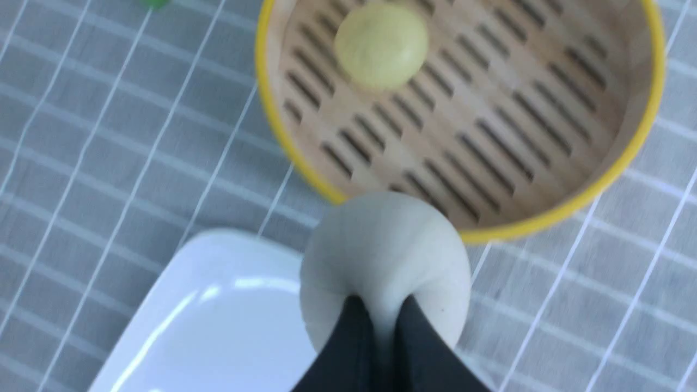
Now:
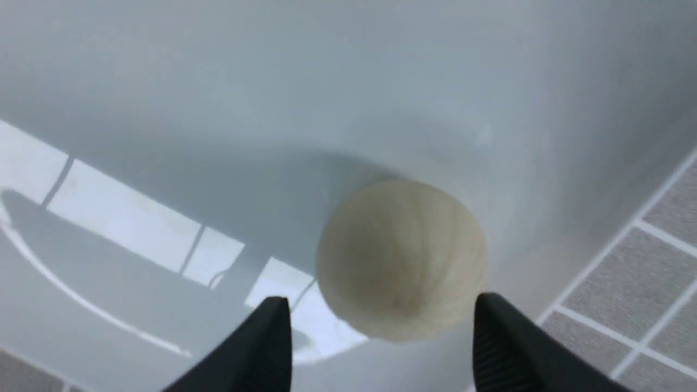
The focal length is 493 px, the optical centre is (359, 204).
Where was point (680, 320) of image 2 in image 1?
out of view
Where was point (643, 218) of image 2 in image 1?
out of view
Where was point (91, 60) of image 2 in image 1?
out of view
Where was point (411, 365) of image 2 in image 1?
out of view
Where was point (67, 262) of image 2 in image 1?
out of view
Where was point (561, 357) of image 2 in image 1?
on the gripper
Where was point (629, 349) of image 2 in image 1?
out of view
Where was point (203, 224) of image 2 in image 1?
out of view
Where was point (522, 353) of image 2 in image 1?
on the gripper
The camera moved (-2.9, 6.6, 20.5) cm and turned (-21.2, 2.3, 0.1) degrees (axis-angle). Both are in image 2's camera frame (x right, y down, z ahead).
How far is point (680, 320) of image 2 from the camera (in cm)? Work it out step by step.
In image 1: out of view, so can't triangulate
Depth ~ 18.0 cm
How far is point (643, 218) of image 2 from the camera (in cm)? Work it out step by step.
In image 1: out of view, so can't triangulate
Depth ~ 16.8 cm
